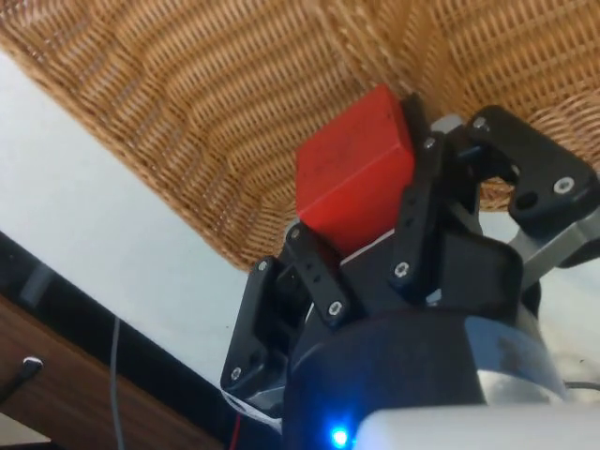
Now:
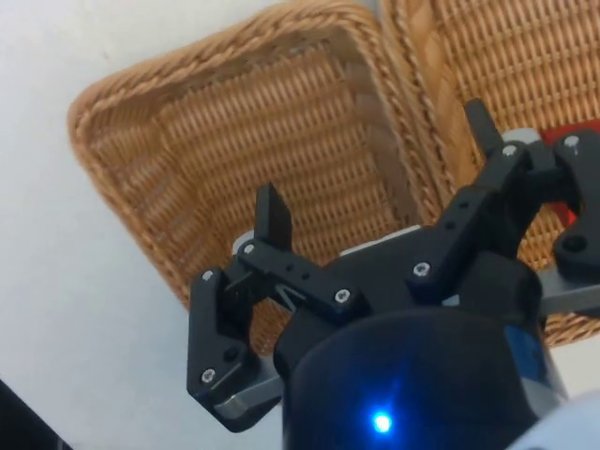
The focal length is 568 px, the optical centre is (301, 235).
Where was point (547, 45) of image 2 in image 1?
out of view
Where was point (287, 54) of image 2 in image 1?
out of view
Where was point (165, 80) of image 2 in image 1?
out of view
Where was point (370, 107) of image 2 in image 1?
out of view
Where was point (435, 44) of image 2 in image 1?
out of view
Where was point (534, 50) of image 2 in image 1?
out of view
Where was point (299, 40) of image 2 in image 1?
out of view
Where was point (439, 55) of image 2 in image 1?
out of view
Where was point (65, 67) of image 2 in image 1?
out of view
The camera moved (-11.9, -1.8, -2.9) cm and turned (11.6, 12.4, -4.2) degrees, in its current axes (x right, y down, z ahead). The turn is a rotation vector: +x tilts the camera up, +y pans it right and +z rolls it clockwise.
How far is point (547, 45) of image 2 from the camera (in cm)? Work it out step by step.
Match in image 1: out of view, so can't triangulate
Estimated depth ≈ 34.3 cm
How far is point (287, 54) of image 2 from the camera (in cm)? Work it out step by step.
Match in image 1: out of view, so can't triangulate
Estimated depth ≈ 35.8 cm
